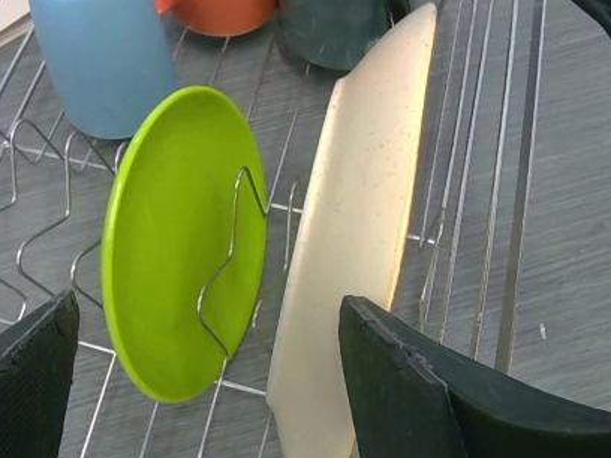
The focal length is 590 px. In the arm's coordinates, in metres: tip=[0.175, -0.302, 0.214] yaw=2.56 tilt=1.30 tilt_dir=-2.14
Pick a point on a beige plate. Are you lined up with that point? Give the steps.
Beige plate: at (354, 223)
Where the gripper would land if lowered vertically: (232, 419)
Gap right in the image ≈ 0.040 m
Gap up in the image ≈ 0.029 m
Image right, in the arm's axes = (cos(yaw), sin(yaw)) = (cos(2.56), sin(2.56)) = (-0.836, 0.549)
Image up, in the arm's axes = (-sin(yaw), cos(yaw)) = (-0.549, -0.836)
Move = gap right × image right + gap up × image up = 0.040 × (-0.836, 0.549) + 0.029 × (-0.549, -0.836) = (-0.049, -0.002) m
New position = tip + move = (0.175, -0.302) + (-0.049, -0.002) = (0.126, -0.304) m
Distance to move = √((-0.049)² + (-0.002)²) = 0.049 m
Lined up (within 0.02 m)? 0.049 ≥ 0.02, so no
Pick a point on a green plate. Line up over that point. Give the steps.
Green plate: at (168, 229)
Where the gripper would land if lowered vertically: (232, 419)
Gap right in the image ≈ -0.025 m
Gap up in the image ≈ 0.066 m
Image right, in the arm's axes = (cos(yaw), sin(yaw)) = (cos(2.56), sin(2.56)) = (-0.836, 0.549)
Image up, in the arm's axes = (-sin(yaw), cos(yaw)) = (-0.549, -0.836)
Move = gap right × image right + gap up × image up = -0.025 × (-0.836, 0.549) + 0.066 × (-0.549, -0.836) = (-0.015, -0.069) m
New position = tip + move = (0.175, -0.302) + (-0.015, -0.069) = (0.160, -0.371) m
Distance to move = √((-0.015)² + (-0.069)²) = 0.071 m
Lined up to begin with (within 0.02 m)? 0.071 ≥ 0.02, so no
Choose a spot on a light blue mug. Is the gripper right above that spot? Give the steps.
Light blue mug: at (104, 47)
Where the gripper would land if lowered vertically: (232, 419)
Gap right in the image ≈ -0.062 m
Gap up in the image ≈ 0.173 m
Image right, in the arm's axes = (cos(yaw), sin(yaw)) = (cos(2.56), sin(2.56)) = (-0.836, 0.549)
Image up, in the arm's axes = (-sin(yaw), cos(yaw)) = (-0.549, -0.836)
Move = gap right × image right + gap up × image up = -0.062 × (-0.836, 0.549) + 0.173 × (-0.549, -0.836) = (-0.043, -0.179) m
New position = tip + move = (0.175, -0.302) + (-0.043, -0.179) = (0.132, -0.481) m
Distance to move = √((-0.043)² + (-0.179)²) = 0.184 m
Lined up (within 0.02 m)? 0.184 ≥ 0.02, so no
